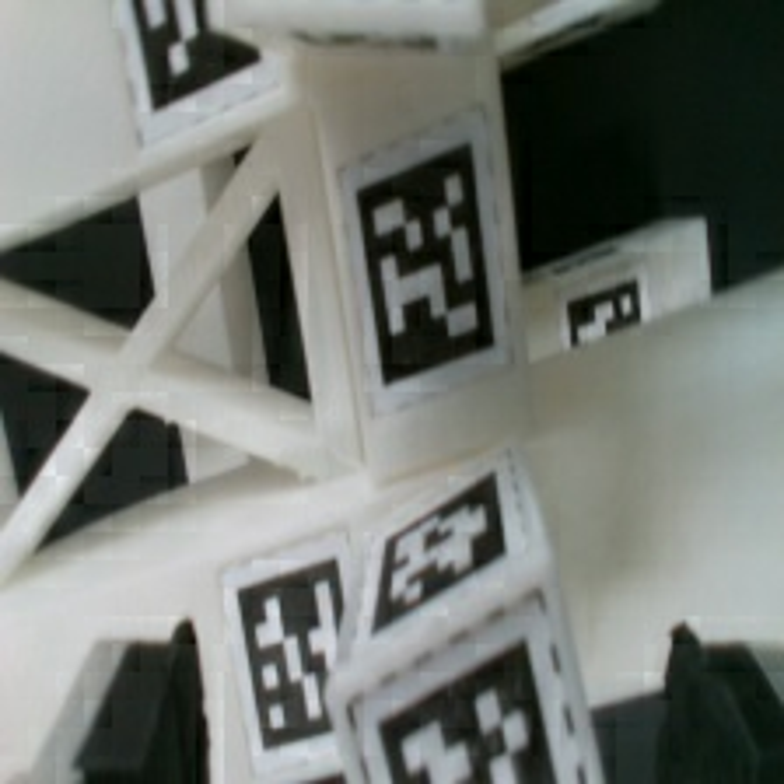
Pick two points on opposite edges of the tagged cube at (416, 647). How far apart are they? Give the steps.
Physical span ≈ 2.8 cm
Endpoints: (338, 666), (560, 615)
Span in pixels = √((560 − 338)² + (666 − 615)²) = 228 px
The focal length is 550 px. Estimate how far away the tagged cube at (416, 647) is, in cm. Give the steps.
Distance = focal length × physical span / span in pixels = 550 × 2.8 / 228 = 6.8 cm
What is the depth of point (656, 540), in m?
0.097
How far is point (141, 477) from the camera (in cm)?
19.8
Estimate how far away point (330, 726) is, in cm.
10.7
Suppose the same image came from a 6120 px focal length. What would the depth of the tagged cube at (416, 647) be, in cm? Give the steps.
Distance = focal length × physical span / span in pixels = 6120 × 2.8 / 228 = 75.2 cm
